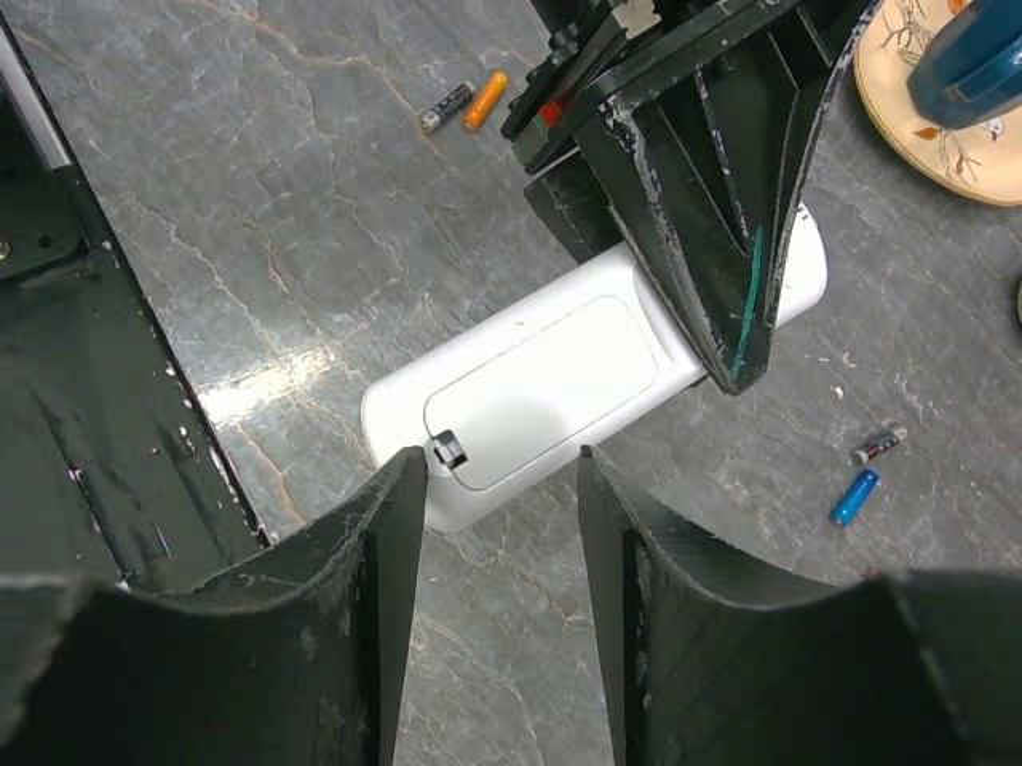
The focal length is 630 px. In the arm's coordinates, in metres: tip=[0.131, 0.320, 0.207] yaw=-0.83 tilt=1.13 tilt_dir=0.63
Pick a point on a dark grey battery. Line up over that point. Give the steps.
Dark grey battery: pixel (463, 94)
Spot straight below the gripper: (493, 463)
Offset right in the picture ≈ 0.019 m, after correcting for the viewing angle (in raw pixels, the point is left of the landing spot)
Offset up in the picture ≈ 0.245 m
Picture right, in the arm's axes = (cos(yaw), sin(yaw)) = (cos(-0.83), sin(-0.83)) = (0.675, -0.738)
Picture up, in the arm's axes = (-sin(yaw), cos(yaw)) = (0.738, 0.675)
Move = offset right × picture right + offset up × picture up = 0.019 × (0.675, -0.738) + 0.245 × (0.738, 0.675) = (0.194, 0.151) m
Goal = tip + move = (0.131, 0.320) + (0.194, 0.151) = (0.325, 0.471) m
Length of the move = √(0.194² + 0.151²) = 0.246 m
Lined up before moving (within 0.02 m)? 0.246 ≥ 0.02, so no
